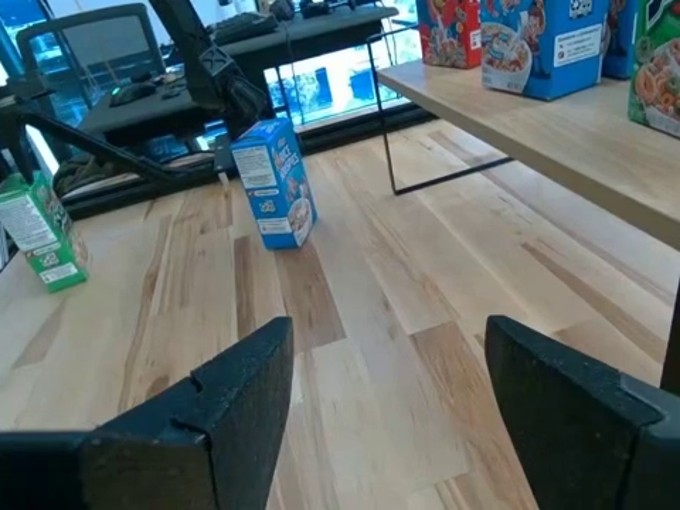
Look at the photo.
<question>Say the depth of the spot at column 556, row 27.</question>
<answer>0.267 m</answer>
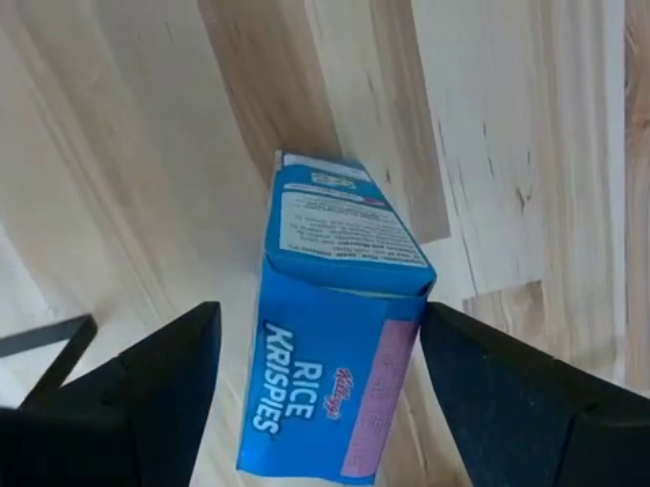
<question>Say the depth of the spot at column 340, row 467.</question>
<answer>0.122 m</answer>
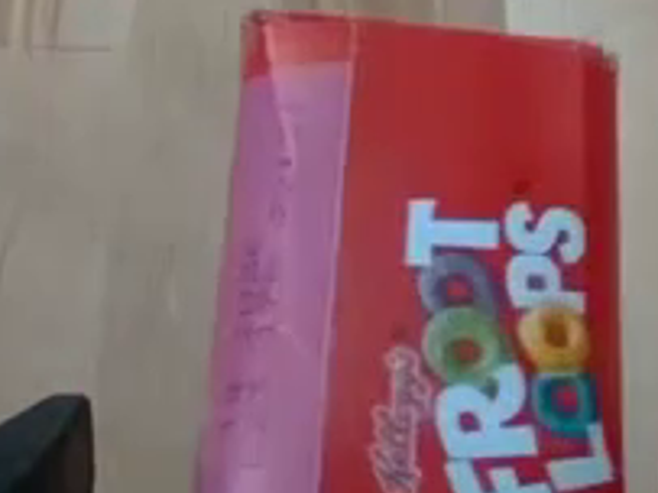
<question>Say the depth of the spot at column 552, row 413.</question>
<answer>0.093 m</answer>
